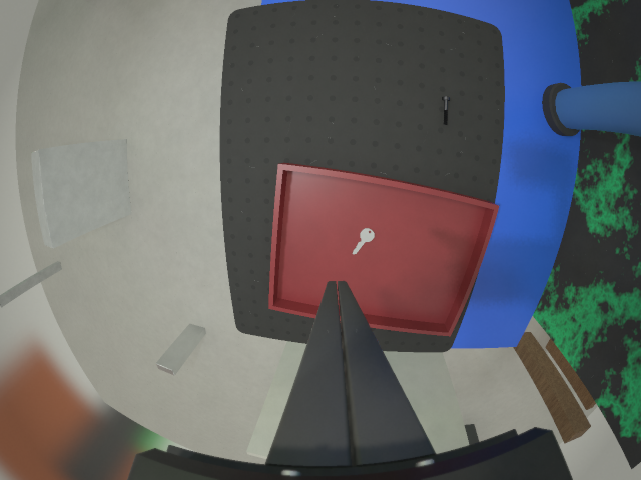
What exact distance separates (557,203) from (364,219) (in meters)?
0.354

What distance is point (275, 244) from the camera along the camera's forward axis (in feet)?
1.216

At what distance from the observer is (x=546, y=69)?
0.238 metres

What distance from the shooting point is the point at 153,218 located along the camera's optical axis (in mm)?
1501

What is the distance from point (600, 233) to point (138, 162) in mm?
2166

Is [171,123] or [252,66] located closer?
[252,66]

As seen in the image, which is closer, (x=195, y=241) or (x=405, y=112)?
(x=405, y=112)

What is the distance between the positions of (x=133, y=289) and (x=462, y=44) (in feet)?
8.056

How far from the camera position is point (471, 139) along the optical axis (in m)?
0.307

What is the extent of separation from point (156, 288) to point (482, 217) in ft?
6.868

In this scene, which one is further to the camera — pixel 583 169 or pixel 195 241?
pixel 195 241

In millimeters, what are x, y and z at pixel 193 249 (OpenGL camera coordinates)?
(-819, -61, -1530)

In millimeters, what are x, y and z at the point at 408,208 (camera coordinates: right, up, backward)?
(125, 45, -352)

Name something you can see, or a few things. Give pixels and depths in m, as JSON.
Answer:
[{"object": "bolt", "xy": [445, 108], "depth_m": 0.292}, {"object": "key", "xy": [364, 238], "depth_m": 0.373}, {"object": "tray", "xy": [387, 269], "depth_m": 0.388}]

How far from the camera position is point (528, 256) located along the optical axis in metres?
0.350

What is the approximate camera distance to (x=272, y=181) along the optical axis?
0.369 m

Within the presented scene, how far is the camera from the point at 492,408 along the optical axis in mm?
1745

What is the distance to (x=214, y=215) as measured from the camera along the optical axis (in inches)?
56.19
